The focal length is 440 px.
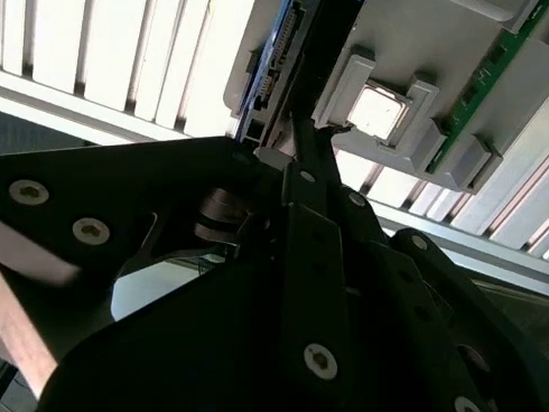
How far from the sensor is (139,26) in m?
0.296

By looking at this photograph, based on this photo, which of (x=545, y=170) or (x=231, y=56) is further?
(x=545, y=170)

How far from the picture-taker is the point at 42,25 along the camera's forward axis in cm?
30.0

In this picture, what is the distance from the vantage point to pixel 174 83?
1.054ft

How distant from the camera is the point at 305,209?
102mm

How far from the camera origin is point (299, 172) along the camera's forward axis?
0.408 feet

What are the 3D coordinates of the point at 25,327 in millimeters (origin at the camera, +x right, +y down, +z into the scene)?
(-40, 20, 72)

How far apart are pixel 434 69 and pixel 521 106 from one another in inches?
2.81

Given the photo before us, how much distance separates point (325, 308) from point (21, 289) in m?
0.051

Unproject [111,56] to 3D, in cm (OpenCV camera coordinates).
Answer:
(-11.8, -10.8, 31.2)

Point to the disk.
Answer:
(299, 37)

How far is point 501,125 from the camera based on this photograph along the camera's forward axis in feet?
1.042

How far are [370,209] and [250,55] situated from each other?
207 millimetres

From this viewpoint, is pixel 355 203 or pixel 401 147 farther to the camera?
pixel 401 147

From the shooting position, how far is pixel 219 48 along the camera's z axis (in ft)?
0.994

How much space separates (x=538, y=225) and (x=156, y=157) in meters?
0.374

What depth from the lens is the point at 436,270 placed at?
11.3cm
